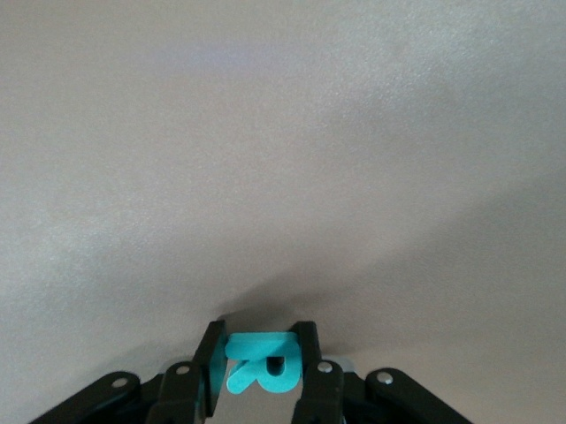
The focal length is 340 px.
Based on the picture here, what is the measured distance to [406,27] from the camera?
0.143m

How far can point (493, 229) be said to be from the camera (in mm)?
151

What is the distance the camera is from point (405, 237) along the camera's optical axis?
0.152 metres

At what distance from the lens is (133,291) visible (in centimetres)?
15.8

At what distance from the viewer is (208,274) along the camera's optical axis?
15.6 cm

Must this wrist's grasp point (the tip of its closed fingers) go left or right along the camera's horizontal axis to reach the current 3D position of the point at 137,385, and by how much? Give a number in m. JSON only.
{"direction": "left", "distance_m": 0.036}

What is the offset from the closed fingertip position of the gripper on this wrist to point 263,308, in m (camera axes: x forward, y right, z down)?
(-0.006, 0.001, -0.016)

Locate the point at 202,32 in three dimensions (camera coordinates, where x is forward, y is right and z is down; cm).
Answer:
(14.5, -3.5, -7.7)

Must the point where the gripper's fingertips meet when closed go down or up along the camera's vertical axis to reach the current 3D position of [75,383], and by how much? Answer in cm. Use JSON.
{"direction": "down", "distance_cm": 2.3}

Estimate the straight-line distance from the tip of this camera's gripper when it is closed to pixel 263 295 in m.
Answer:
0.023

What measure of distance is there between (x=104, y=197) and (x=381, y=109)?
0.422 ft

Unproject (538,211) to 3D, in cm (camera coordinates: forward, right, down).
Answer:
(15.0, 11.2, -0.1)

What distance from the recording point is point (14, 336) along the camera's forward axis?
16.2 cm

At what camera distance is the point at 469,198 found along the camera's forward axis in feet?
0.492

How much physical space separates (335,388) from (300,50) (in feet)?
0.425

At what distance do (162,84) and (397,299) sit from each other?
0.464ft

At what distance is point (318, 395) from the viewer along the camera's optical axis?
97 millimetres

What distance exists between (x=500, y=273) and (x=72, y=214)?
0.195 meters

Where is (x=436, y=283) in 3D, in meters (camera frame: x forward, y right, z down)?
(0.154, 0.069, 0.032)

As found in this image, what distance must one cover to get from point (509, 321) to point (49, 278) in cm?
21.3

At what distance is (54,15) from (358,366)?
206 millimetres

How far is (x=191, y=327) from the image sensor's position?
0.159 metres
